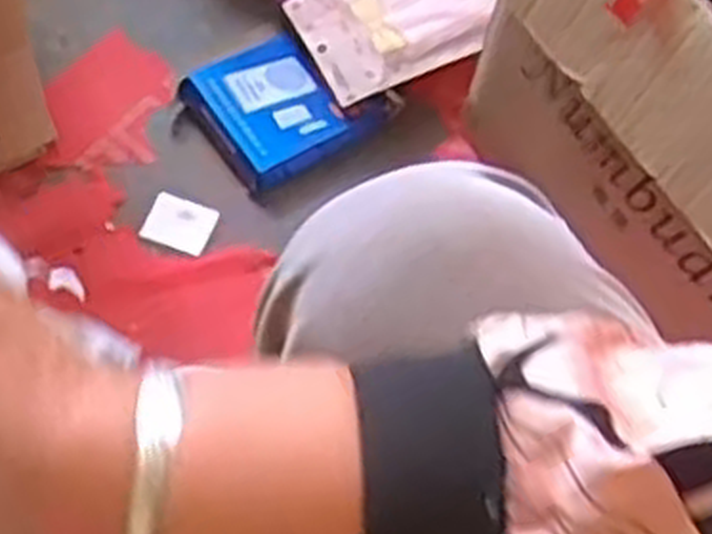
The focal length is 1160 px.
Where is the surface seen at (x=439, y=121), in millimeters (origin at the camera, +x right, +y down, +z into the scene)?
(70, -128, 1047)

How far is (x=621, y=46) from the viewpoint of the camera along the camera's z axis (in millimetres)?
754

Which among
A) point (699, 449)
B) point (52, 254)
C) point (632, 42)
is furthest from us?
point (52, 254)

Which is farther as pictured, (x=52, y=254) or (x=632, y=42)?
(x=52, y=254)

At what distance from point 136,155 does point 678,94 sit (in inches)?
17.87

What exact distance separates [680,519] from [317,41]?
784 mm

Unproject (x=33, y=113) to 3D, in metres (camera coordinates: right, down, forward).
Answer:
(-0.267, -0.128, 0.939)

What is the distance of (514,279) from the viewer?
1.342 feet

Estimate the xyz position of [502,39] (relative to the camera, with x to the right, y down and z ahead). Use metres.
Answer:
(0.107, -0.171, 0.907)

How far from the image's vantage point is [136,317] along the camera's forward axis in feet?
3.081

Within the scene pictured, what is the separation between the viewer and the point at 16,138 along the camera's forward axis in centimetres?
93.4

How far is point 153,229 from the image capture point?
96.0cm

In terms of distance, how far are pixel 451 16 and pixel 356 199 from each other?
0.633 metres

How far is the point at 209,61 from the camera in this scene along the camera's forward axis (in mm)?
1027

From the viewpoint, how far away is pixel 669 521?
279mm

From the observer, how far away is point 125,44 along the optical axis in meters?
1.049

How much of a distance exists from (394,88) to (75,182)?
28.7 cm

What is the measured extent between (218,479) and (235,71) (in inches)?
30.52

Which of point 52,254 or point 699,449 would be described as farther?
point 52,254

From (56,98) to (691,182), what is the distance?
55.3 centimetres

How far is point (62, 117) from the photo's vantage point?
0.995 metres

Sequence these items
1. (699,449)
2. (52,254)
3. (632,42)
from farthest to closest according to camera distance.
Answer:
(52,254) → (632,42) → (699,449)
